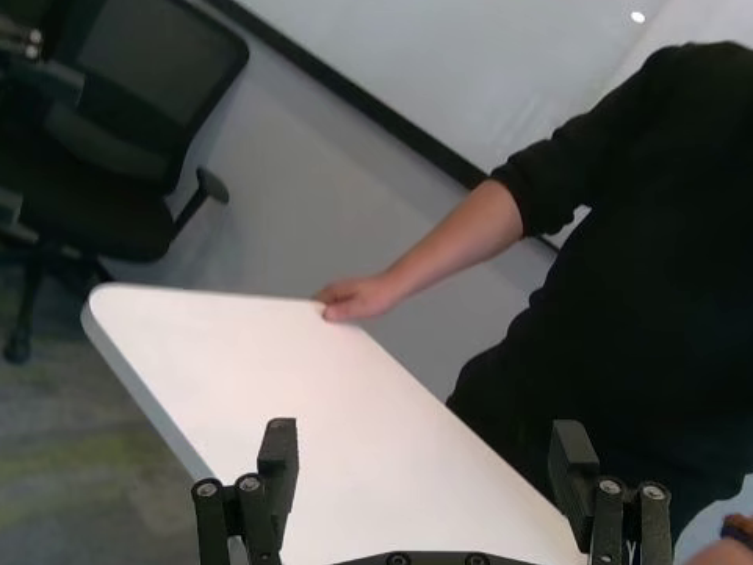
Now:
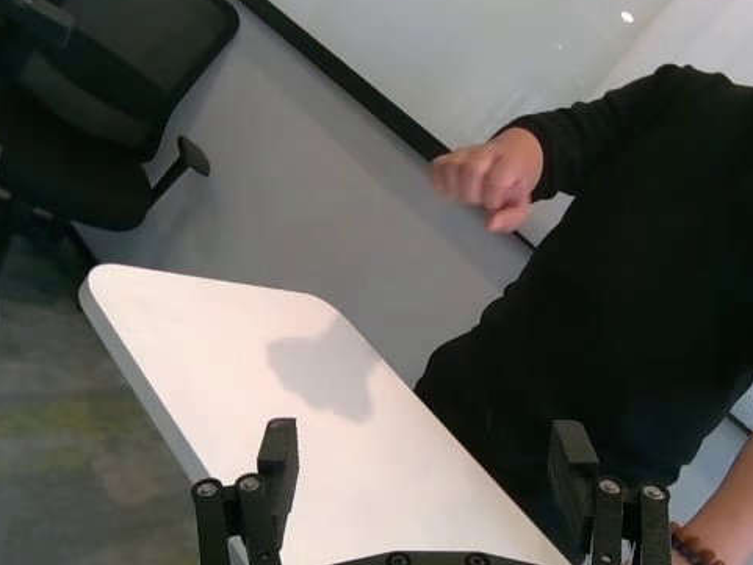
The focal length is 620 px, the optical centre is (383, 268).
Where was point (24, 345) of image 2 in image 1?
[58, 382]
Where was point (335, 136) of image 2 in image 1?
[350, 156]
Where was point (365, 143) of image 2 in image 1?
[380, 159]
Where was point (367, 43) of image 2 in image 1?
[375, 61]
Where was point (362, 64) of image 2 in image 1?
[372, 83]
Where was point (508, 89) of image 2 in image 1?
[518, 95]
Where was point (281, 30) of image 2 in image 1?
[290, 57]
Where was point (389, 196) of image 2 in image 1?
[407, 210]
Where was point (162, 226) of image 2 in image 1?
[186, 257]
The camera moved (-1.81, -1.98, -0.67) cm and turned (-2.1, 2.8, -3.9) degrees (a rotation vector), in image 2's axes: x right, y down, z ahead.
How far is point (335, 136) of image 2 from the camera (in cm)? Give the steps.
Same point in image 1: (350, 156)
Lens distortion: small
Without the rotation = (350, 156) rotated by (2.1, -2.8, 3.9) degrees = (328, 129)
Shift in x = 328 − 335 = -7 px, too small to triangulate
Depth by eye ≈ 168.6 cm
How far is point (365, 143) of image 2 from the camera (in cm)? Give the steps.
Same point in image 1: (380, 159)
Lens distortion: small
Without the rotation = (380, 159) rotated by (2.1, -2.8, 3.9) degrees = (358, 134)
Shift in y = 134 − 143 = -9 px, too small to triangulate
Depth by eye ≈ 164.2 cm
